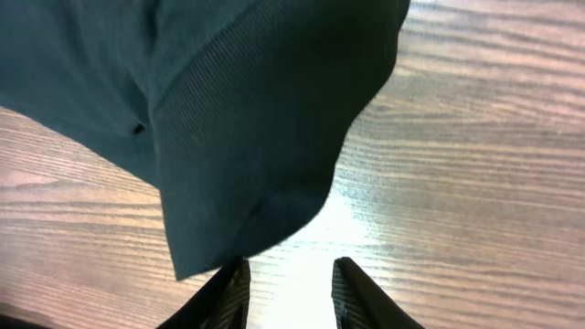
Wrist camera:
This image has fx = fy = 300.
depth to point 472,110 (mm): 156
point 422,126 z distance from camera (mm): 165
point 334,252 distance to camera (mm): 211
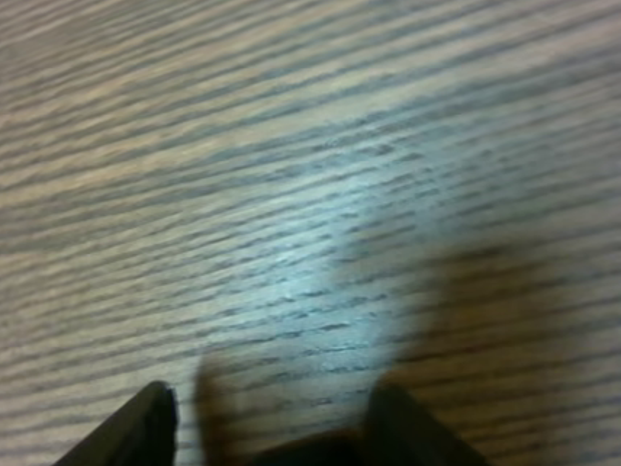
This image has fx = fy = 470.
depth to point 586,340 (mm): 94
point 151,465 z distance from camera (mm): 78
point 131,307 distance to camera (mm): 111
